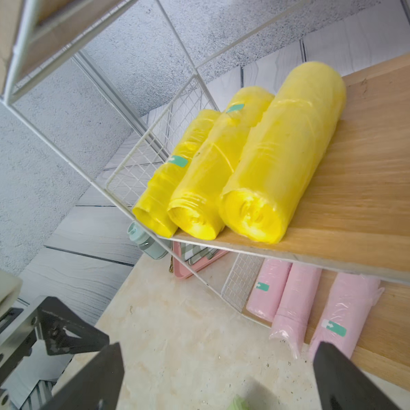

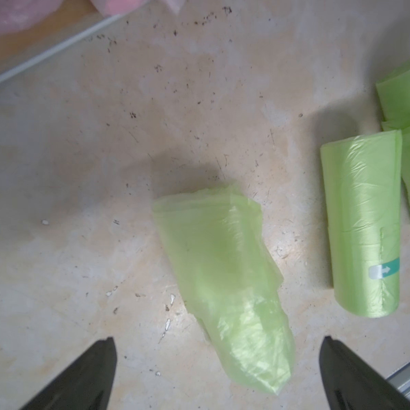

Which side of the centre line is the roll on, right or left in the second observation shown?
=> Right.
